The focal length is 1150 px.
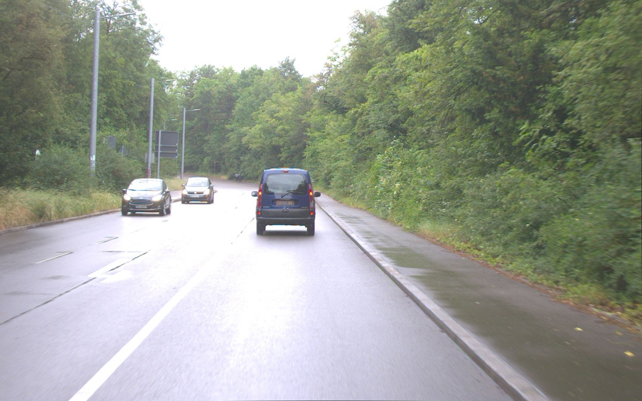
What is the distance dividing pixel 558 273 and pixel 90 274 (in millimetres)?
7177

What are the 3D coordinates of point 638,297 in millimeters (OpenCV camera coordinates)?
(3775, 1190, 13533)

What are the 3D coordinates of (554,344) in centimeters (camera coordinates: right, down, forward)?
(211, 132, 1029)

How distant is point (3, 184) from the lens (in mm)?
33834

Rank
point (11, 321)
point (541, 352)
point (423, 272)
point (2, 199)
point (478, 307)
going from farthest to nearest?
1. point (2, 199)
2. point (423, 272)
3. point (478, 307)
4. point (11, 321)
5. point (541, 352)

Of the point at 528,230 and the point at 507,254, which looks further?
the point at 507,254

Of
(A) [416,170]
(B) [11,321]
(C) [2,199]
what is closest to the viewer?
(B) [11,321]

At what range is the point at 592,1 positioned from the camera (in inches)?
738

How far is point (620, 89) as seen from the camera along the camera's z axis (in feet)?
56.0

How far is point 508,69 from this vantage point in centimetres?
2053

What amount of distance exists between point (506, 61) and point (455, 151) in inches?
521

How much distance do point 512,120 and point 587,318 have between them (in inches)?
319

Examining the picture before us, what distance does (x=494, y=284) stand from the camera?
54.0 ft

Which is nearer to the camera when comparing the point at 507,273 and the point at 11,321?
the point at 11,321

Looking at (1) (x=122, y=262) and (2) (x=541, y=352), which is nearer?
(2) (x=541, y=352)

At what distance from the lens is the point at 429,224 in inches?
1227

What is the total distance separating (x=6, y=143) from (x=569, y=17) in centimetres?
1968

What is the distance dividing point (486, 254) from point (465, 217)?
7.52 m

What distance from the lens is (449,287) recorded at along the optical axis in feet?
51.4

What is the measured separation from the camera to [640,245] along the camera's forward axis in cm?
1325

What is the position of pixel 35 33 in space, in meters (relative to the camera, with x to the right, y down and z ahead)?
(-8.37, -4.77, 33.83)

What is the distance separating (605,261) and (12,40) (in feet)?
77.4

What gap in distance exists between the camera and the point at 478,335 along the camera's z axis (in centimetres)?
1091
